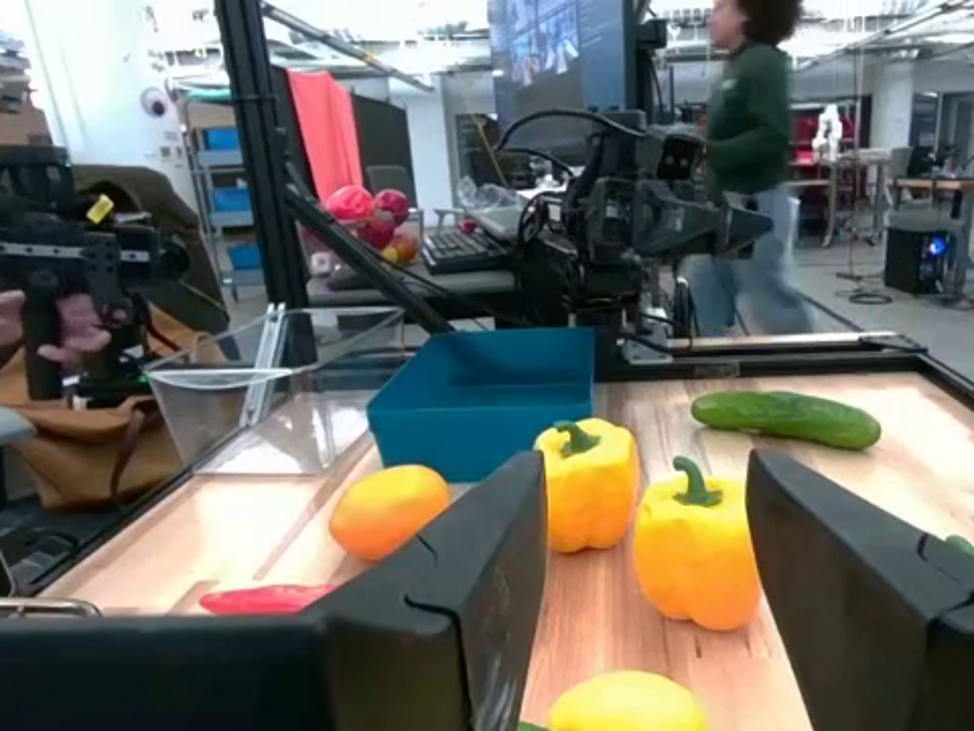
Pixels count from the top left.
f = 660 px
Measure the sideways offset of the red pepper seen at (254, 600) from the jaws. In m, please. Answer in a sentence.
The left-right offset of the red pepper seen at (254, 600) with respect to the end effector is 0.200 m to the left.
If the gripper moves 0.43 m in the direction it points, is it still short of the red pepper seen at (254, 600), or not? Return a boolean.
false
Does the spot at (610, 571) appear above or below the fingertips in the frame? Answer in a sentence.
The spot at (610, 571) appears below the fingertips in the frame.
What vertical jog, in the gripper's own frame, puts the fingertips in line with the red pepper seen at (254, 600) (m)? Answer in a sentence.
In the gripper's frame, the red pepper seen at (254, 600) sits relative to its pointing line, up or down, at 0.198 m down.
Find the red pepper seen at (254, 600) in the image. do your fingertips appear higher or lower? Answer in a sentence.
The fingertips are higher in the image.
